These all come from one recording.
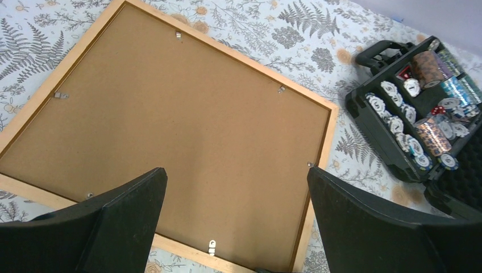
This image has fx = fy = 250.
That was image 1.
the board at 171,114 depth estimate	38.3 centimeters
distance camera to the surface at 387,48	56.3 centimeters
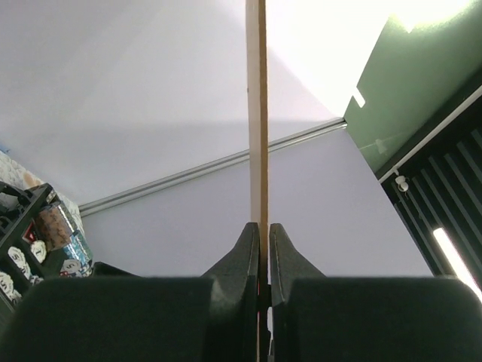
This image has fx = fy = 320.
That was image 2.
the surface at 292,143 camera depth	114.2 centimeters
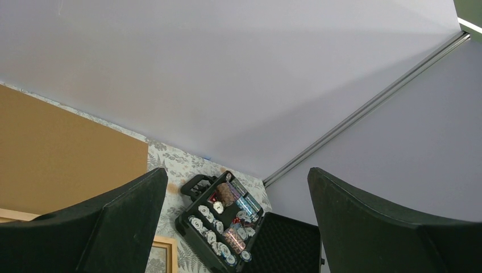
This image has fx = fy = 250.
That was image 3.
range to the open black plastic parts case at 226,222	74.0 centimeters
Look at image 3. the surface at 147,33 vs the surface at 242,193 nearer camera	the surface at 147,33
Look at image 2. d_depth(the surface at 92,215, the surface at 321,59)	22.7 centimeters
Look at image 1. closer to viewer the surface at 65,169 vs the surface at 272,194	the surface at 65,169
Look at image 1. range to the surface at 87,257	7.2 centimeters
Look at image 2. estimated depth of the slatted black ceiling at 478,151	206.2 centimeters
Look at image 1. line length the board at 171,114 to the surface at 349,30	46.4 centimeters
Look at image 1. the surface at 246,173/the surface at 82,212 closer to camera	the surface at 82,212
